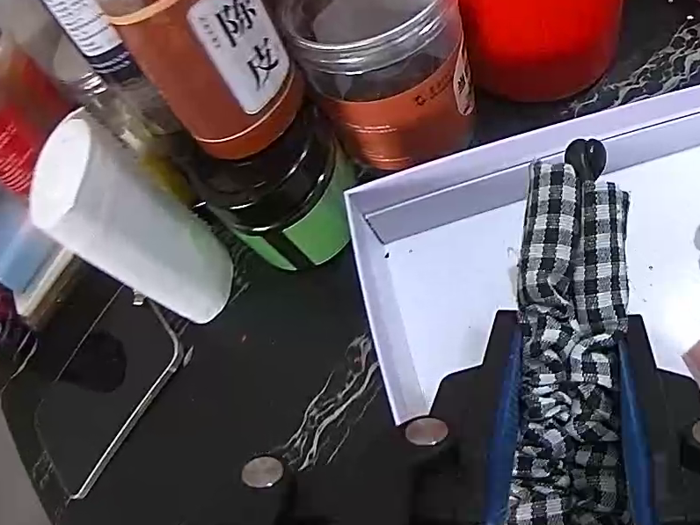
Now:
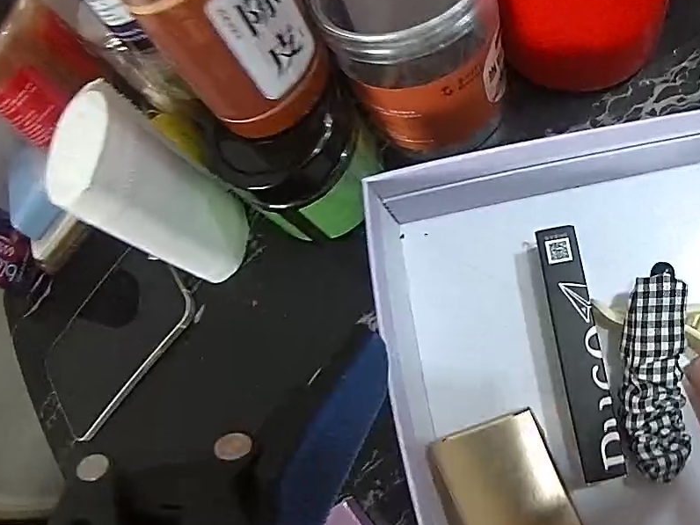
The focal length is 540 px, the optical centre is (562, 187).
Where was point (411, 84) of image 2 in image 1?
[385, 96]
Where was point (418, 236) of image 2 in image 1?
[403, 254]
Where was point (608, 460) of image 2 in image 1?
hidden
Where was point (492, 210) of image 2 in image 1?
[473, 221]
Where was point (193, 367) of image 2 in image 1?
[184, 410]
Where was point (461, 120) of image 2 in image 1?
[434, 136]
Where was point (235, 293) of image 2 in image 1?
[222, 332]
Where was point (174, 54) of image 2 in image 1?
[155, 68]
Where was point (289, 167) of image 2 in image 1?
[270, 185]
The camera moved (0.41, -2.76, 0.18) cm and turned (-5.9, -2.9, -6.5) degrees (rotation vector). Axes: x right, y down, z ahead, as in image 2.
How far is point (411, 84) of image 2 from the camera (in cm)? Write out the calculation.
Match in image 1: (385, 96)
Lens distortion: too large to triangulate
Estimated depth ≈ 22.4 cm
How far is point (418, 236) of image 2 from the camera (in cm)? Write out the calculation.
Match in image 1: (403, 254)
Lens distortion: small
Corrected for the turn = (403, 254) rotated by (5.9, 2.9, 6.5) degrees = (430, 181)
Parallax in y = 181 − 236 = -55 px
Pixels from centre = 181 − 187 = -6 px
Depth = (focal length × move down − pixels from centre × move ahead) ÷ parallax = (540 × (-2.76) − (-6) × 0.18) ÷ (-55) = (-1490.4 − (-1.08)) ÷ (-55) = -1489.32 ÷ (-55) = 27.1 cm
